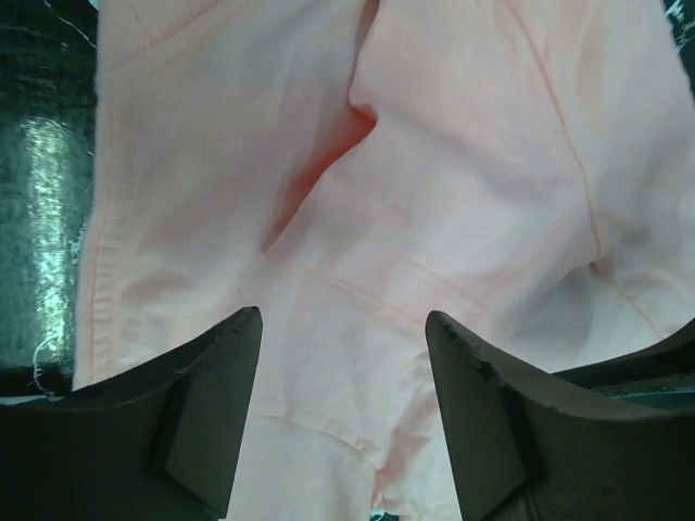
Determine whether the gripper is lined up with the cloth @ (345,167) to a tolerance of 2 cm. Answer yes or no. yes
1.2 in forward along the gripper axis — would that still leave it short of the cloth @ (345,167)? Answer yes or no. yes
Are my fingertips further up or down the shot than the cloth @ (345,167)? down
